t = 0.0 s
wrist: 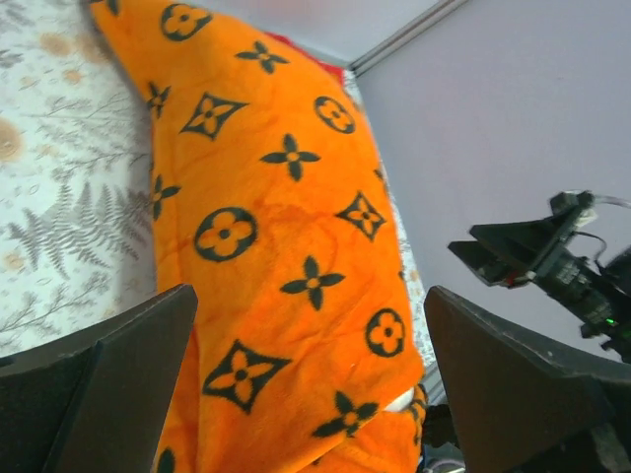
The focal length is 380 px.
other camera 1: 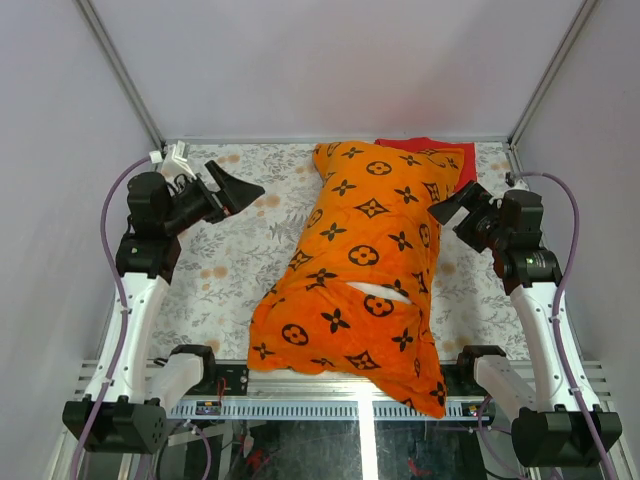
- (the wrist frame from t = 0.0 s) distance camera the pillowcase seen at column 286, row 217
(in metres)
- about 0.376 metres
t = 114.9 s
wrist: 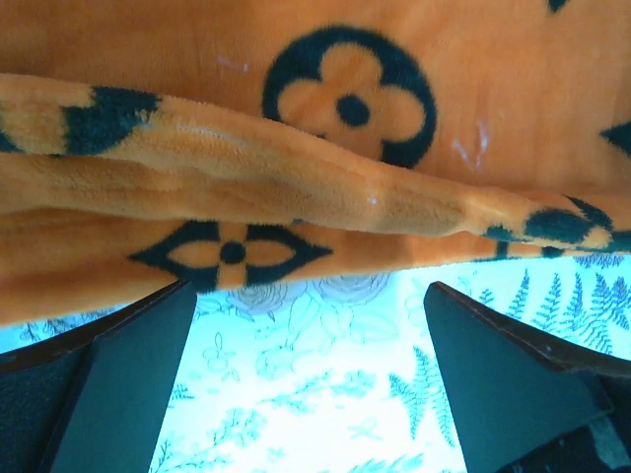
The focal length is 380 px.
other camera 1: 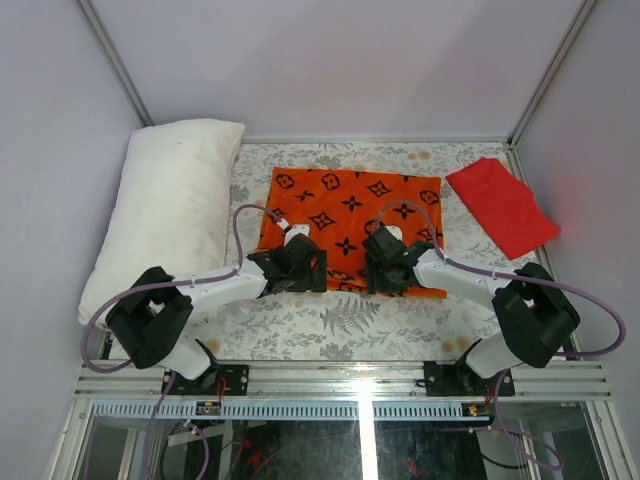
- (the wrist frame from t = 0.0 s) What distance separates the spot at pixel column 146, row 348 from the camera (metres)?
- about 0.108 metres
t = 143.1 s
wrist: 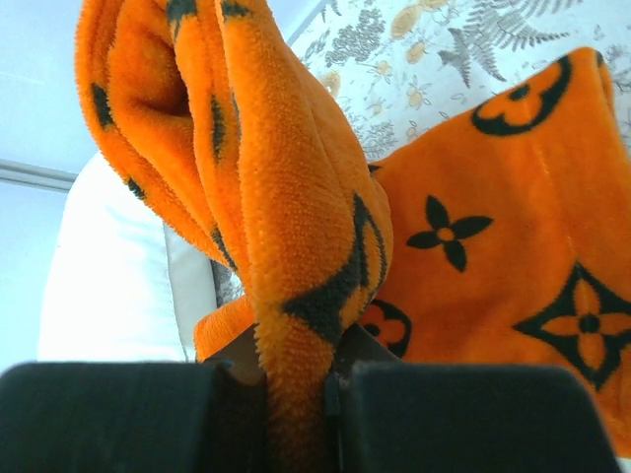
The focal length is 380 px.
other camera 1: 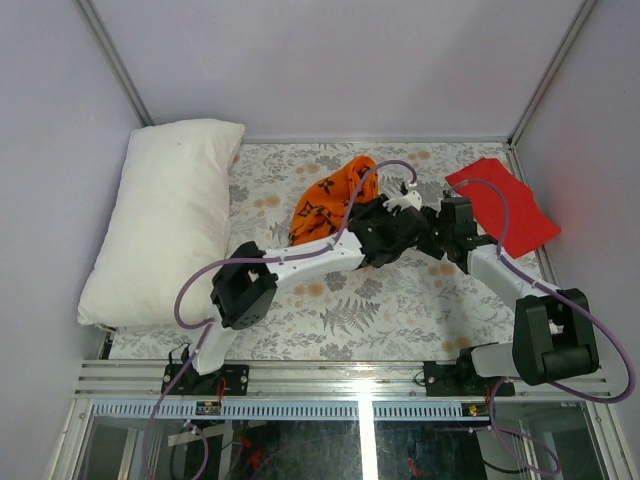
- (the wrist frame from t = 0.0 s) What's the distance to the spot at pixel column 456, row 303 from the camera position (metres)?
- about 0.119 metres
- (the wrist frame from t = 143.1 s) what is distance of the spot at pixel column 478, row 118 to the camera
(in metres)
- about 0.233 metres
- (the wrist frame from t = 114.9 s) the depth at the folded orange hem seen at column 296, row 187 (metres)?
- about 0.122 metres
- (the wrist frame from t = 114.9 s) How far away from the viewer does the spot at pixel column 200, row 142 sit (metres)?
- about 0.110 metres
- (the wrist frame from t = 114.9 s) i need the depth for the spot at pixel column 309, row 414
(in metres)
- about 0.191 metres
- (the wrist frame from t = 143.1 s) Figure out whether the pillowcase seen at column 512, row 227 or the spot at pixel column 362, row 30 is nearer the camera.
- the pillowcase seen at column 512, row 227
